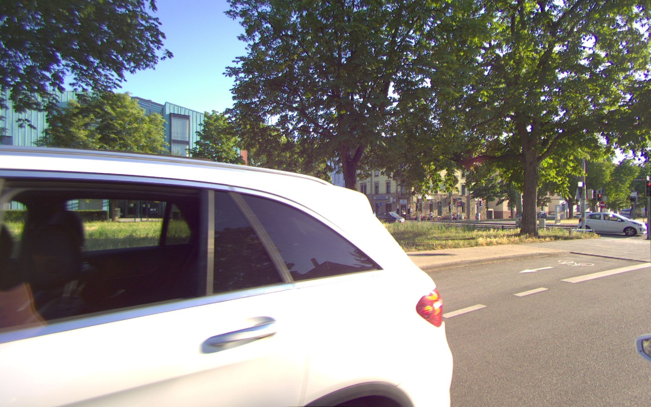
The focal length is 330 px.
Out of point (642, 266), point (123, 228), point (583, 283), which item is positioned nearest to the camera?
point (123, 228)

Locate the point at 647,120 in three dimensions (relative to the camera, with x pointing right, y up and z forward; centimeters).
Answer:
(1246, 319, 1303)

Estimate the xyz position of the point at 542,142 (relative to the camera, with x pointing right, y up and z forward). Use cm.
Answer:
(1050, 296, 1635)

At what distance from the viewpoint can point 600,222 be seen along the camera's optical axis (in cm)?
2316

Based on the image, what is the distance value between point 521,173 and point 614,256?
21.4 feet

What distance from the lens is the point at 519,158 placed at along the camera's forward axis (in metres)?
15.5

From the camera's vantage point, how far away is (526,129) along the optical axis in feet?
48.7

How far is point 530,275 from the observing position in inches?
271

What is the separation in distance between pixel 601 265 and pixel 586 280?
2.28m

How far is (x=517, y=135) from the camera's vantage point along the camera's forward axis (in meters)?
15.4

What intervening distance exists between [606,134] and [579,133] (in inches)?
38.6

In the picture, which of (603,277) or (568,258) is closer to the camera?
(603,277)

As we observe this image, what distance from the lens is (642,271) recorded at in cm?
739

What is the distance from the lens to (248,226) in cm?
261

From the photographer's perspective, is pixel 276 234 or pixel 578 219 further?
pixel 578 219

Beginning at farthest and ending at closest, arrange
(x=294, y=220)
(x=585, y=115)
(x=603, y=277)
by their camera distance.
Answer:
(x=585, y=115) → (x=603, y=277) → (x=294, y=220)

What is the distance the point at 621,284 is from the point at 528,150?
10395mm

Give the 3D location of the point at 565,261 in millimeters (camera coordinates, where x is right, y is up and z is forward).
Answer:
(6052, -1366, 8505)

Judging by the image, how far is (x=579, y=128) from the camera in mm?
14825

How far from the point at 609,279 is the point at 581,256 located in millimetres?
3149

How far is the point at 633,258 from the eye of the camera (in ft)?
30.7

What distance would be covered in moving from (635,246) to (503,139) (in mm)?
7931

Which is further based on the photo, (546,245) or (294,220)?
(546,245)
